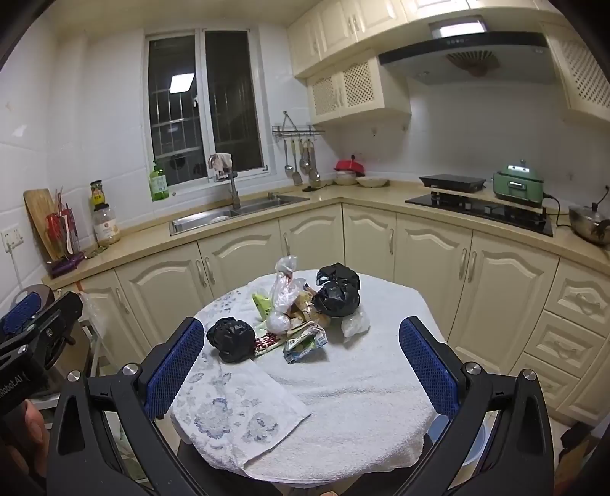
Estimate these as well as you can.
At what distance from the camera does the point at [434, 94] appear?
107.1cm
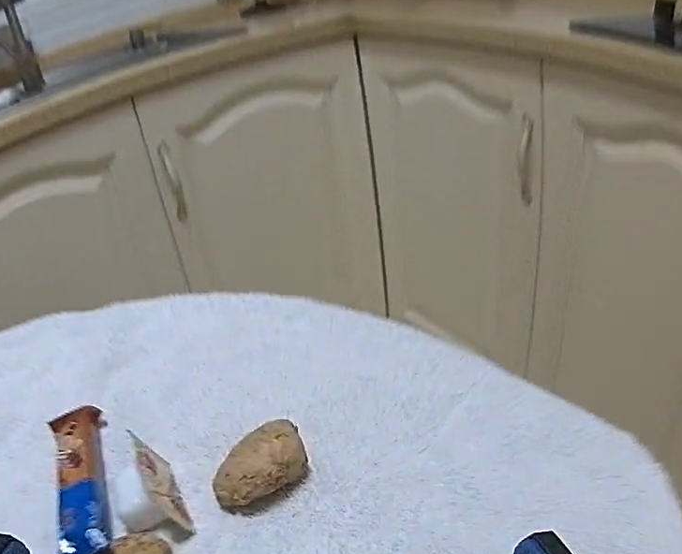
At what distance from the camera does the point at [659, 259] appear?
69.7cm
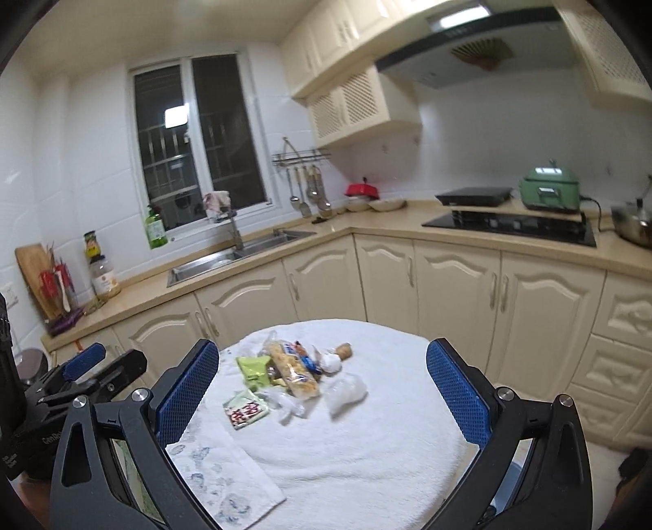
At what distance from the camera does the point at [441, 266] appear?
92.7cm
